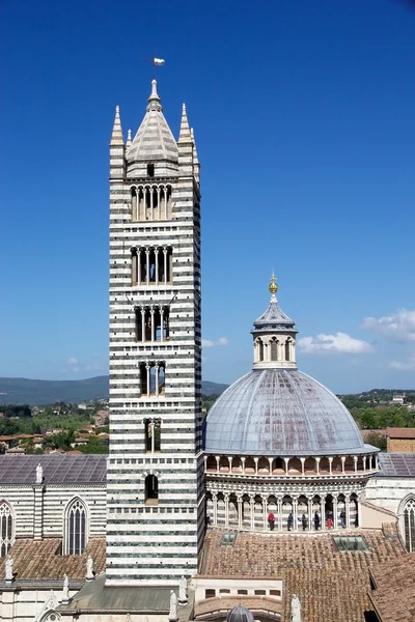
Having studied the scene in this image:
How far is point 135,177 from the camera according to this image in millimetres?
38750

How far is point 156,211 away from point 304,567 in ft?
63.8

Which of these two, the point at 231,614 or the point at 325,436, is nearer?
the point at 231,614

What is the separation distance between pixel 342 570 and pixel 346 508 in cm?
547

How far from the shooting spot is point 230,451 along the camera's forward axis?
137 ft

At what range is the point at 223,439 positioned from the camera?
1679 inches

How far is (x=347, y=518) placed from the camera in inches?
1612

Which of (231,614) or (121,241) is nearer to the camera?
(231,614)

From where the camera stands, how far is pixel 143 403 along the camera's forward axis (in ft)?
123

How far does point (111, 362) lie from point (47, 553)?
13.5m

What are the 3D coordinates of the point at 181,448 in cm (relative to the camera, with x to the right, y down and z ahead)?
(-133, 691, 3728)

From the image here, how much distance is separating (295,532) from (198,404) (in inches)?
342

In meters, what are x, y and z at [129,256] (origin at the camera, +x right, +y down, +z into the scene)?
(-4.05, -2.82, 38.41)

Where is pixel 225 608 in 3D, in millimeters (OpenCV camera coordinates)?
(847, 13868, 34625)

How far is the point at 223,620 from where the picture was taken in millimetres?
34906

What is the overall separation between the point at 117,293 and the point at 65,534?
16706 mm

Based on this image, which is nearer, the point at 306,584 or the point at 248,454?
the point at 306,584

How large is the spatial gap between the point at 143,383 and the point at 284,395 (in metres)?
9.33

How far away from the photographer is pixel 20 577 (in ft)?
132

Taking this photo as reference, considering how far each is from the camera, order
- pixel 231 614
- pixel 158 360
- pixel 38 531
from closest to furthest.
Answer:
1. pixel 231 614
2. pixel 158 360
3. pixel 38 531

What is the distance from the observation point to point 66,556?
43.2m

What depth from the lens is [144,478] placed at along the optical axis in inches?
1471

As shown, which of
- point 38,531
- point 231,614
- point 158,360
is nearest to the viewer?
point 231,614
